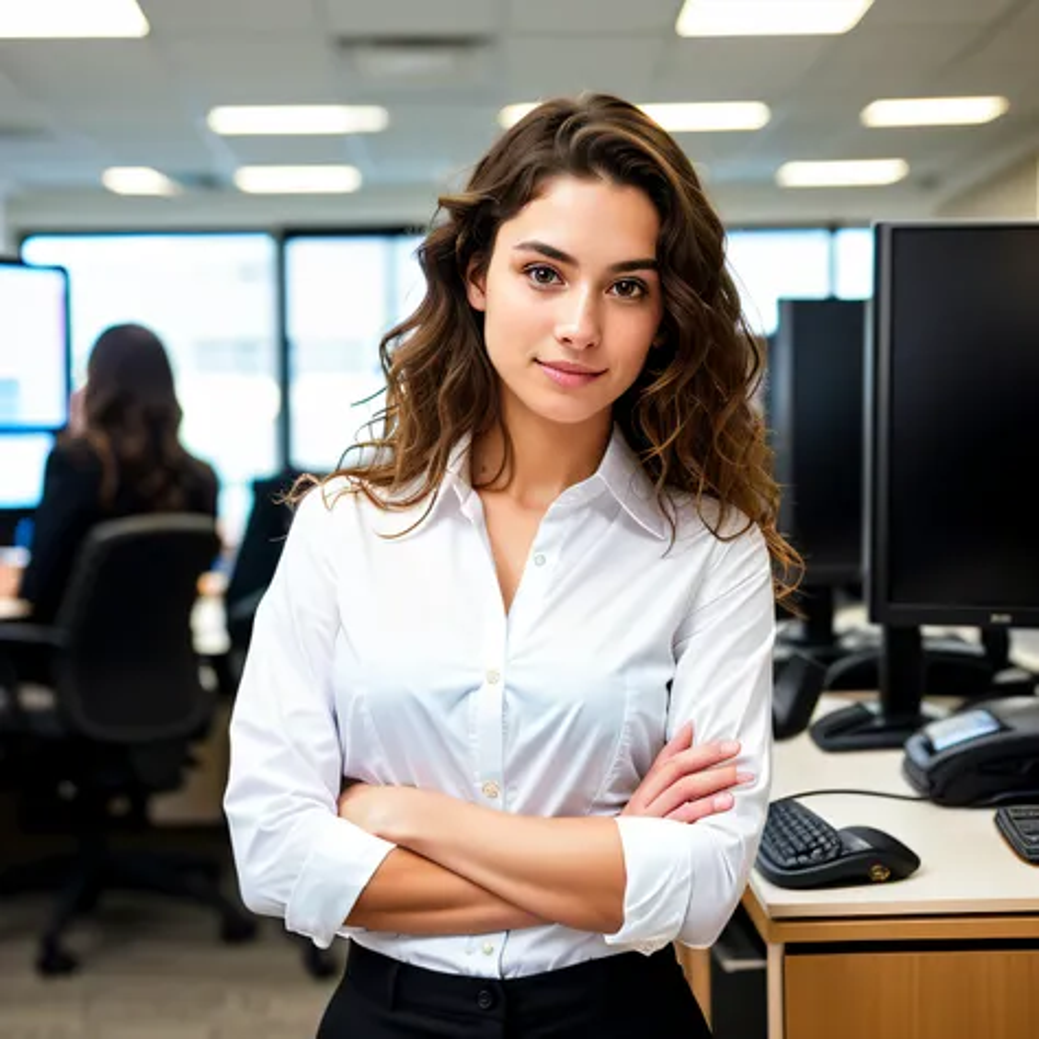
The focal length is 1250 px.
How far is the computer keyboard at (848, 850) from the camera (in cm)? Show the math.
Endpoints: (767, 816), (917, 870)
Actual size ≈ 15.0 cm
Size in the image = √((917 - 767)² + (870 - 816)²) = 159 px
Distance = focal length · actual size / size in the image = 1250 · 15.0 / 159 = 117.9 cm
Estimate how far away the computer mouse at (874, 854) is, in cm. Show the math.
Endpoints: (847, 856), (918, 857)
Actual size ≈ 6.7 cm
Size in the image = √((918 - 847)² + (857 - 856)²) = 71 px
Distance = focal length · actual size / size in the image = 1250 · 6.7 / 71 = 118.0 cm
